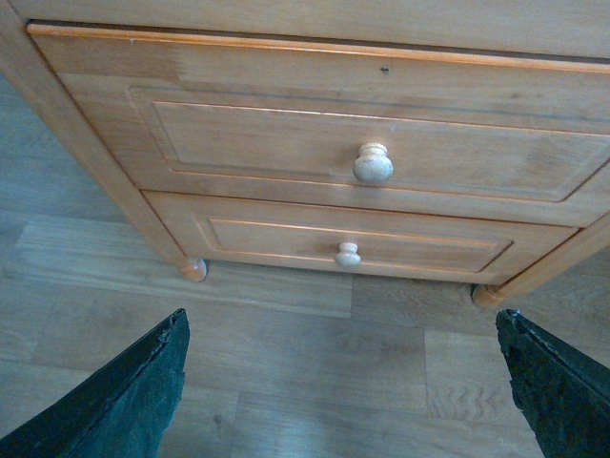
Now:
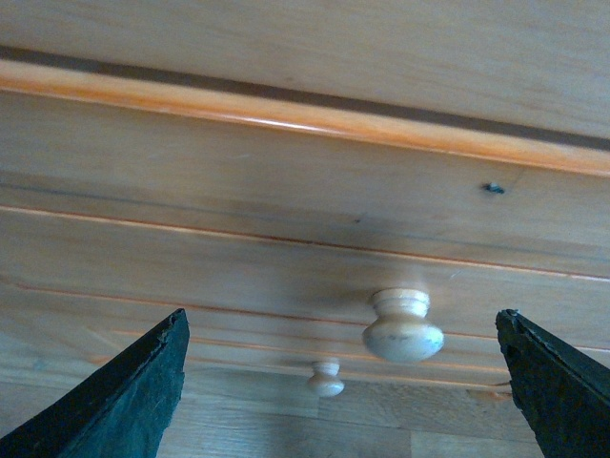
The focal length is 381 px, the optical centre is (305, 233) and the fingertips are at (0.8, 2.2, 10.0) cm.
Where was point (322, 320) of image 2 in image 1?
[337, 182]
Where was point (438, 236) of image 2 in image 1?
[375, 100]
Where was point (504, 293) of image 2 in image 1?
[422, 141]
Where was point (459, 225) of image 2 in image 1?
[381, 92]
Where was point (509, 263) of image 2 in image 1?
[415, 117]
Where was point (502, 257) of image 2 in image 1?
[410, 112]
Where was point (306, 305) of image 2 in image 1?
[325, 166]
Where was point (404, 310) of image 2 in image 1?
[371, 151]
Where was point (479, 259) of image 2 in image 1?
[400, 115]
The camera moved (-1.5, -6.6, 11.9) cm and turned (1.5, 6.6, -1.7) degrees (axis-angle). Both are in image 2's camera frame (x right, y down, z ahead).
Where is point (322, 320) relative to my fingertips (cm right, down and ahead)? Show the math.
Match in image 1: (337, 182)
Lens distortion: small
With the camera's turn undone = (337, 182) rotated by (-1.5, -6.6, 1.7) degrees = (294, 193)
Shift in y = 193 - 320 = -127 px
Pixels from centre = 193 - 233 = -40 px
Depth = (focal length × move down - pixels from centre × move ahead) / shift = (381 × (-6.6) - (-40) × 11.9) / (-127) = (-2514.6 - (-476)) / (-127) = -2038.6 / (-127) = 16.1 cm
Right of the camera = (x - centre x) × depth / focal length = (322 - 305) × 16.1 / 381 = 0.7 cm
Down from the camera = (y - centre y) × depth / focal length = (320 - 233) × 16.1 / 381 = 3.7 cm
Offset = (right, down, depth) - fingertips = (0.7, 3.7, 16.1) - (0.8, 2.2, 10.0) = (-0.1, 1.5, 6.1) cm
If I closed now, would that point be between the fingertips? no
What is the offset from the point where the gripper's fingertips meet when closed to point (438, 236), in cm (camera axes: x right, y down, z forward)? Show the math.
Match in image 1: (375, 100)
Lens distortion: small
With the camera's turn undone = (375, 100) rotated by (-1.5, -6.6, 1.7) degrees = (334, 114)
Shift in y = 114 - 236 = -122 px
Pixels from centre = 114 - 233 = -119 px
Depth = (focal length × move down - pixels from centre × move ahead) / shift = (381 × (-6.6) - (-119) × 11.9) / (-122) = (-2514.6 - (-1416.1)) / (-122) = -1098.5 / (-122) = 9.0 cm
Right of the camera = (x - centre x) × depth / focal length = (438 - 305) × 9.0 / 381 = 3.1 cm
Down from the camera = (y - centre y) × depth / focal length = (236 - 233) × 9.0 / 381 = 0.1 cm
Offset = (right, down, depth) - fingertips = (3.1, 0.1, 9.0) - (0.8, 2.2, 10.0) = (2.3, -2.1, -1.0) cm
If I closed now, would that point be between the fingertips? no
